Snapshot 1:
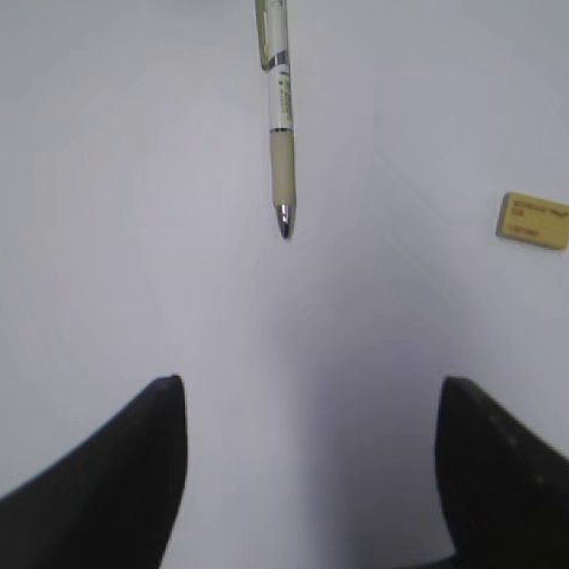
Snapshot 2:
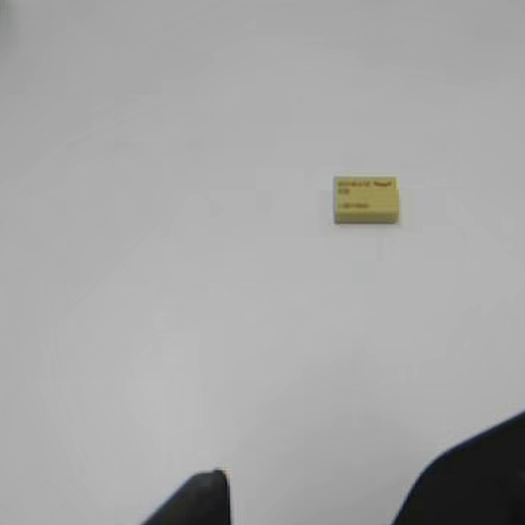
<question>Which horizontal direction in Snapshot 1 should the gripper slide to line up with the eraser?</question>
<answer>right</answer>
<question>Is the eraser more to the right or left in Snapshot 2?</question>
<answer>right</answer>
